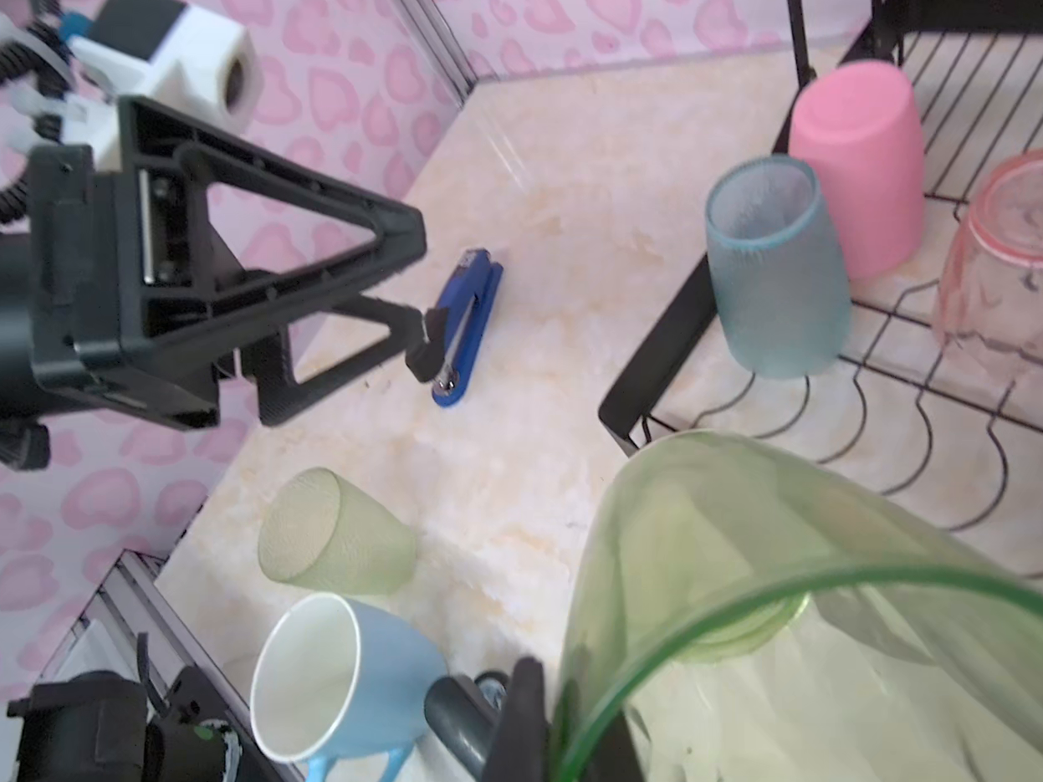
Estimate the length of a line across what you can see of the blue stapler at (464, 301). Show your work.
True size ~ 14.7 cm
Opposite edges: (434, 400), (481, 248)
Size in pixels = sqrt((481 - 434)**2 + (400 - 248)**2) = 159 px
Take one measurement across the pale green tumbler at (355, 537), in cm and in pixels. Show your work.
True size ~ 11.3 cm
Opposite edges: (266, 517), (416, 551)
Size in pixels = sqrt((416 - 266)**2 + (551 - 517)**2) = 154 px
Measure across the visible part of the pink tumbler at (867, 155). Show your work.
True size ~ 12.0 cm
Opposite edges: (827, 72), (914, 252)
Size in pixels = sqrt((914 - 827)**2 + (252 - 72)**2) = 200 px
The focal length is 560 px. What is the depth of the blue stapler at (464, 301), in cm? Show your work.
Depth = focal length * true size / size in pixels = 560 * 14.7 / 159 = 51.8 cm
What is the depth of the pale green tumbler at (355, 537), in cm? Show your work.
Depth = focal length * true size / size in pixels = 560 * 11.3 / 154 = 41.1 cm
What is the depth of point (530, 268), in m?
0.562
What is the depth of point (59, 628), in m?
0.611
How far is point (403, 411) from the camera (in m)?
0.548
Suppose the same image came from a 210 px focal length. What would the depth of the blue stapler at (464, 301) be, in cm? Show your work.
Depth = focal length * true size / size in pixels = 210 * 14.7 / 159 = 19.4 cm
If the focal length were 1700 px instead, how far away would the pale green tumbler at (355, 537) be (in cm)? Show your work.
Depth = focal length * true size / size in pixels = 1700 * 11.3 / 154 = 124.7 cm
